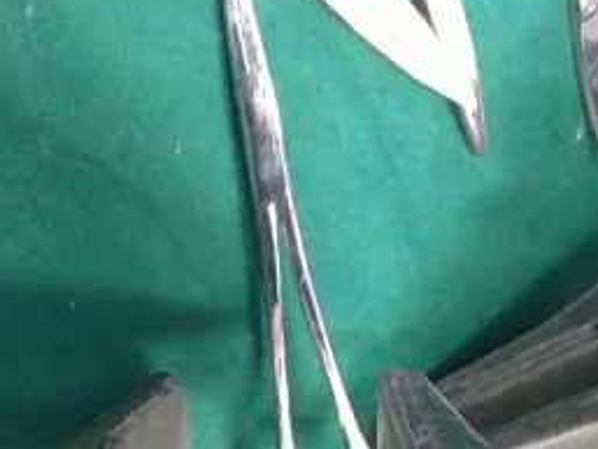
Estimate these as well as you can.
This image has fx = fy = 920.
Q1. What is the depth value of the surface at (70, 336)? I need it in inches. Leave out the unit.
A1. 5.3

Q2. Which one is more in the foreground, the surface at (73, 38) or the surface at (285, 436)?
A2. surface at (73, 38)

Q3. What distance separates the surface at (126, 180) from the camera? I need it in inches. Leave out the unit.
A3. 5.2

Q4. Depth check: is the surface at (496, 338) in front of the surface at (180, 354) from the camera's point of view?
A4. No

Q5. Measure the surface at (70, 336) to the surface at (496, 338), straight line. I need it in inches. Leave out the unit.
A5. 4.4

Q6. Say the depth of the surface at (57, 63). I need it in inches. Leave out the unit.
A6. 4.7

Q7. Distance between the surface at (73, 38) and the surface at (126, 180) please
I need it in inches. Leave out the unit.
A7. 0.9

